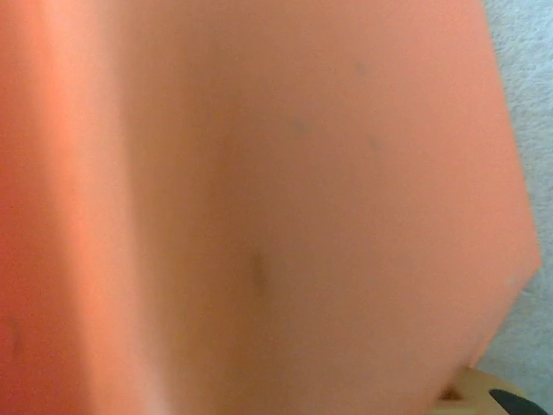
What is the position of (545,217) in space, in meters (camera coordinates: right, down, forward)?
(0.045, 0.002, 0.066)

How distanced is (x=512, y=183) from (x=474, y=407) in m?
0.036

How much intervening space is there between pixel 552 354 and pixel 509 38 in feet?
0.178

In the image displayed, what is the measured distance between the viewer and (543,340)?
0.069 metres

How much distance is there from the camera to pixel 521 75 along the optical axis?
0.216ft

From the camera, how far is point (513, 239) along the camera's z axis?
6.6 cm

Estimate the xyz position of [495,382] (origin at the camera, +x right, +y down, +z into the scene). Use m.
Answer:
(0.037, 0.030, 0.067)

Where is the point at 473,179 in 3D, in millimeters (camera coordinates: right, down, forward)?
(31, -4, 61)

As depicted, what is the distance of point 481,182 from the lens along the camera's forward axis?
0.062 meters

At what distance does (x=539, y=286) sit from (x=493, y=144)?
2.6 cm

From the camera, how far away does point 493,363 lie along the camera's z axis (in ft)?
0.244

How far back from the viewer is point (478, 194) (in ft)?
0.202

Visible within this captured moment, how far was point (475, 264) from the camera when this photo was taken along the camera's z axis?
0.200 ft

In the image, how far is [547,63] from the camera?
0.063 metres

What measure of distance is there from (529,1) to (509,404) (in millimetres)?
64

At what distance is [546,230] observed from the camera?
0.218 feet
